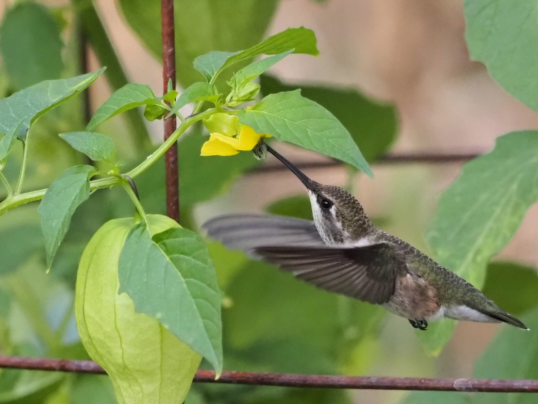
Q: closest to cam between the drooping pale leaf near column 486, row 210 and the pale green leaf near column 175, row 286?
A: Closer: the pale green leaf
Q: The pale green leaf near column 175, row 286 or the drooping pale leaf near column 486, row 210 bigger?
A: The drooping pale leaf, by longest dimension.
